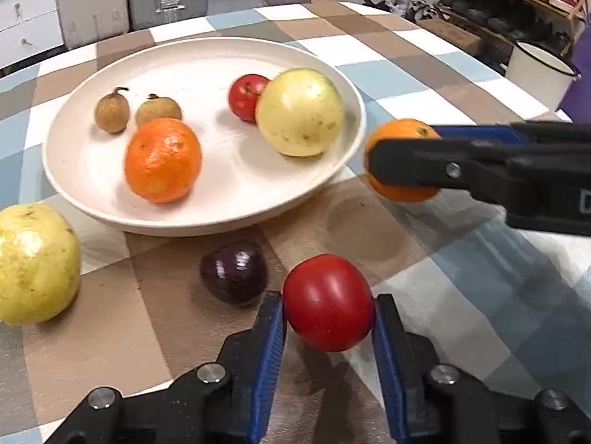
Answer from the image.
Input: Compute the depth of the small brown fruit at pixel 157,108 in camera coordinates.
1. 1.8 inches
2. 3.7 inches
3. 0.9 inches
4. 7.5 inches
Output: 4
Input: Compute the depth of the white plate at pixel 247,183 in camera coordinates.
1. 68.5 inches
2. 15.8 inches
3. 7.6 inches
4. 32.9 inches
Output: 3
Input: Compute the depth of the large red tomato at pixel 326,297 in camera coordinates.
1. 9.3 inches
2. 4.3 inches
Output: 2
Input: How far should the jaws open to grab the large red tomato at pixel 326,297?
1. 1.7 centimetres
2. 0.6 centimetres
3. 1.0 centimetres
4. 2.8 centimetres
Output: 4
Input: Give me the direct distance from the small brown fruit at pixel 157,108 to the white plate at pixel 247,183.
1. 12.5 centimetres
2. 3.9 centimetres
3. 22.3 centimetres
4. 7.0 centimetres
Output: 4
